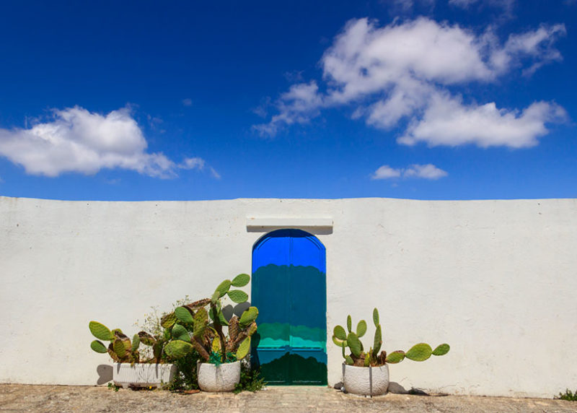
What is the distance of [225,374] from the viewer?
17.6 ft

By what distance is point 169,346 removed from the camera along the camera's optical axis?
5.26 metres

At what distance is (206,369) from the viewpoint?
17.6 feet

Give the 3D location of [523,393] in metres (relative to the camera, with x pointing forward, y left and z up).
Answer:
(5.70, -3.28, -2.61)

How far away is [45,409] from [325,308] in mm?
3741

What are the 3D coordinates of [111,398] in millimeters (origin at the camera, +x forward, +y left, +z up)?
(5281, 2291, -2487)

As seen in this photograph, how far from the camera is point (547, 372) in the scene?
572 cm

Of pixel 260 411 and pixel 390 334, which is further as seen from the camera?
pixel 390 334

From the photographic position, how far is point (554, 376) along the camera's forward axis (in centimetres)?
570

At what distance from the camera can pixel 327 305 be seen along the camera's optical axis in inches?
235

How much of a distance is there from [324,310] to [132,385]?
9.33 ft

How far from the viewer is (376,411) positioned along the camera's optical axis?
4867 millimetres

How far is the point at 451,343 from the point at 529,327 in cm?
112

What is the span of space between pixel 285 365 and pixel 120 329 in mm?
2452

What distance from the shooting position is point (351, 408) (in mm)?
4961

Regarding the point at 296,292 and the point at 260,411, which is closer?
the point at 260,411

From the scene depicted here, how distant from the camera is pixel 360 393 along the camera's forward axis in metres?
5.37

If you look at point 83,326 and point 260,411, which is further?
point 83,326

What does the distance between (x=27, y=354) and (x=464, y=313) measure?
6.39m

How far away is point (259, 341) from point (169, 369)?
1.29 metres

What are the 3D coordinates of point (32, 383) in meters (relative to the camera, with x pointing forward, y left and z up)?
(5.93, 3.73, -2.56)
